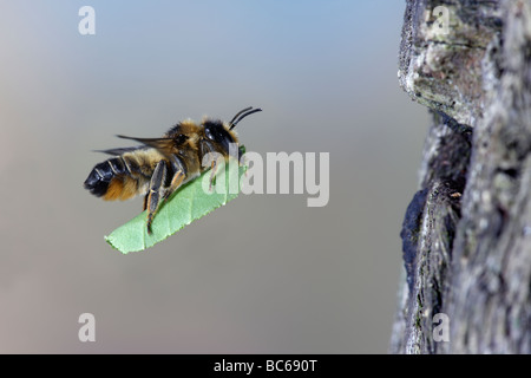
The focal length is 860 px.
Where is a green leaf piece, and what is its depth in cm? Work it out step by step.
Position in the image: (179, 209)
Endpoints: (113, 247), (246, 169)
Size in the image = sqrt((246 - 113)^2 + (247 - 169)^2) = 154 px
Physical size ≈ 1.2 cm
Distance = focal length * physical size / size in the image = 860 * 1.2 / 154 = 6.7 cm
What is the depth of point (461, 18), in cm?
5.2
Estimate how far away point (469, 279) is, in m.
0.048
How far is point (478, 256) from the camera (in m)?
0.048
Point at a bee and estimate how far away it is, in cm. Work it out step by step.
Position in the image: (164, 161)
Endpoints: (91, 191), (259, 109)
Size in the image = sqrt((259 - 91)^2 + (191 - 109)^2) = 187 px
Physical size ≈ 1.5 cm
Distance = focal length * physical size / size in the image = 860 * 1.5 / 187 = 6.9 cm
